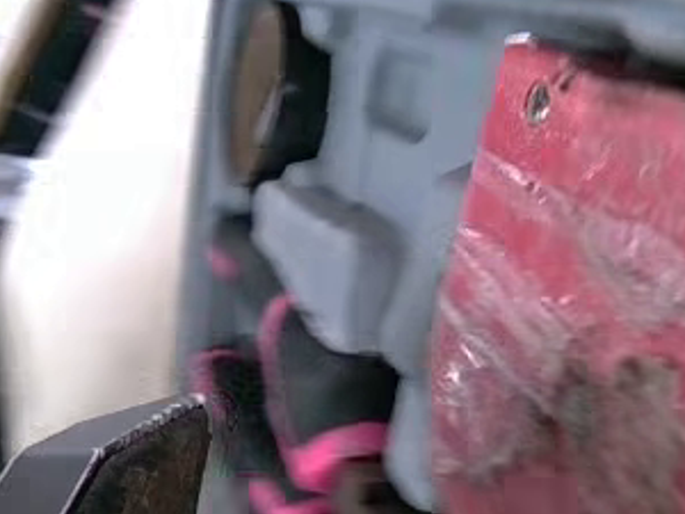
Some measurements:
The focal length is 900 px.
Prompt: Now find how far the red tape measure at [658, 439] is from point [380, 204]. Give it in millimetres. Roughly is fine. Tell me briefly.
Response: Around 88mm, point to point.

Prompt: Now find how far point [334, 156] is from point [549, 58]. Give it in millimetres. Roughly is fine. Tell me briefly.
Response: Around 89mm, point to point.

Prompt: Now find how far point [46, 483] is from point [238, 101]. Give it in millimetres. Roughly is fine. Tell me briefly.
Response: Around 147mm, point to point.

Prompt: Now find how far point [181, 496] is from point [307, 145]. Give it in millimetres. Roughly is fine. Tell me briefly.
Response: Around 116mm, point to point.

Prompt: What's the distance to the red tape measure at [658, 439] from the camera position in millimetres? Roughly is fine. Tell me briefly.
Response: Maybe 75mm.

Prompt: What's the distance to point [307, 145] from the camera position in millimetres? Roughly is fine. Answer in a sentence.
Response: The camera is 197mm from point [307, 145].

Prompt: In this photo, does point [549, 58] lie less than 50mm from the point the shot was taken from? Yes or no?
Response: No.

